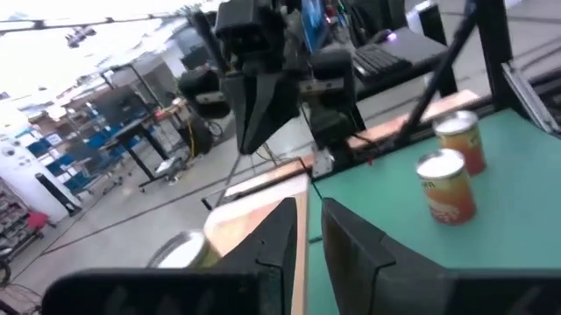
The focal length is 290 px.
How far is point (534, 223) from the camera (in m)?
0.377
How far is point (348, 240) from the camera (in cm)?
7.3
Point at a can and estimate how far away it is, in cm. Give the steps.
Location: (441, 165)
Endpoints: (435, 152), (460, 223)
Size in the image = √((460 − 435)² + (223 − 152)²) = 75 px
Actual size ≈ 11.6 cm
Depth = focal length × actual size ÷ size in the image = 290 × 11.6 ÷ 75 = 44.9 cm
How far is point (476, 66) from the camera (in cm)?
262.9
